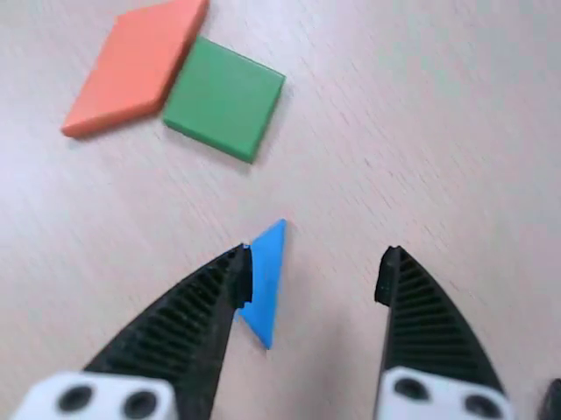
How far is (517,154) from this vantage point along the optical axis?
0.579 feet

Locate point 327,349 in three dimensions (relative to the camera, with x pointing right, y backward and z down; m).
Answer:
(0.020, -0.158, 0.058)

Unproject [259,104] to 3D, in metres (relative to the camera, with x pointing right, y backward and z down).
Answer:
(-0.006, -0.157, -0.040)

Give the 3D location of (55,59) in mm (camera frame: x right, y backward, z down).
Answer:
(-88, -159, -58)

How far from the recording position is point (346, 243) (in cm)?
16.4

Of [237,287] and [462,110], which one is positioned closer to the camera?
[237,287]

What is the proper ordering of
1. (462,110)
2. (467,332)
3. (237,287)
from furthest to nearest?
(462,110) > (237,287) > (467,332)

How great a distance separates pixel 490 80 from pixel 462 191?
0.053 m

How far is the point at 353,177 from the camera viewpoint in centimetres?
16.8

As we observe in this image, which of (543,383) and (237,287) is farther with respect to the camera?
(543,383)

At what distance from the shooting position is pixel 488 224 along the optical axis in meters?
0.171

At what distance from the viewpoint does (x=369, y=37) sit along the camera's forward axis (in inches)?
6.94

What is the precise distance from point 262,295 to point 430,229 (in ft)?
0.249

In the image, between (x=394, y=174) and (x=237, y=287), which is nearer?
(x=237, y=287)

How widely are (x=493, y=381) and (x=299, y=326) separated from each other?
8.8 centimetres

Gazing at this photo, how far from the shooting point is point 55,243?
0.496 ft

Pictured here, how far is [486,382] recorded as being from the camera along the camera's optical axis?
7.7 cm

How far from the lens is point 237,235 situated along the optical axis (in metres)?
0.160

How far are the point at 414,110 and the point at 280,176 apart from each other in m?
0.066

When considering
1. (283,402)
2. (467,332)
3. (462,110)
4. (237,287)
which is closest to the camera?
(467,332)

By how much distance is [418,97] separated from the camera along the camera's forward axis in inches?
6.90

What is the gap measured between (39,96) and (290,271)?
121mm

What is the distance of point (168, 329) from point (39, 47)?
133 mm
